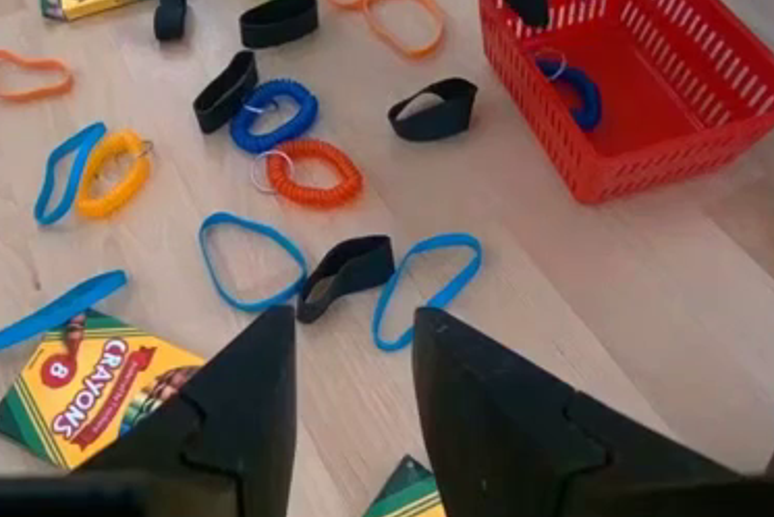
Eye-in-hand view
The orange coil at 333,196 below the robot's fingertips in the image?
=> No.
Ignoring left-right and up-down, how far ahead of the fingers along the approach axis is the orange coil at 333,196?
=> 0.258 metres.
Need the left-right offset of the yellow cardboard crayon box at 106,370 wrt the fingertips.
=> Left: 0.103 metres.
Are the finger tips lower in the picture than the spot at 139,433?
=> No.
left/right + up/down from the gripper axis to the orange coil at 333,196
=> Right: 0.007 metres, down: 0.062 metres.
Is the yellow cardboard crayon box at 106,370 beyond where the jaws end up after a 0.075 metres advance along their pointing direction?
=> Yes.
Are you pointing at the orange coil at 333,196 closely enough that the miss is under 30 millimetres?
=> No.
